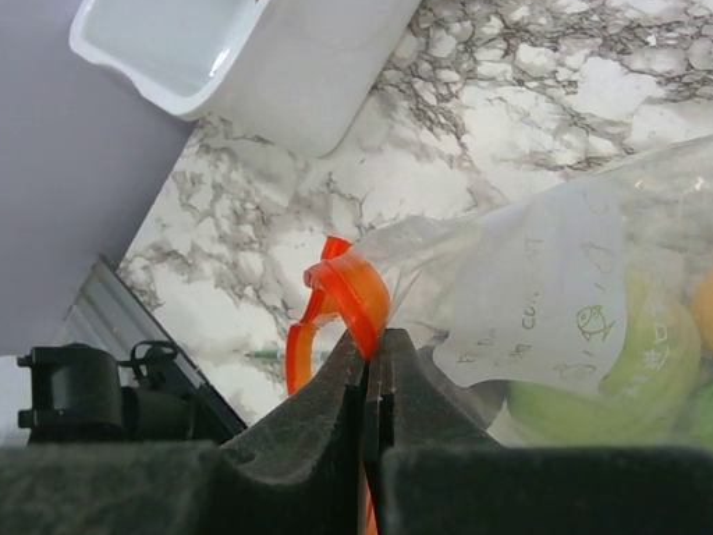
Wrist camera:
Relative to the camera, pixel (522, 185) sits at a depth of 41.1cm.
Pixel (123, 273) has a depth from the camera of 71.4cm.
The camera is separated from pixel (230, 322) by 56.8cm.
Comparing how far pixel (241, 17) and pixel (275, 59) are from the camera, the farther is pixel (241, 17).
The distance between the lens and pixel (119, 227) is 75.5cm.
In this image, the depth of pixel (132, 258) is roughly 71.0cm.
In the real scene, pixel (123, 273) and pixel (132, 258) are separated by 2.2cm, point to point.
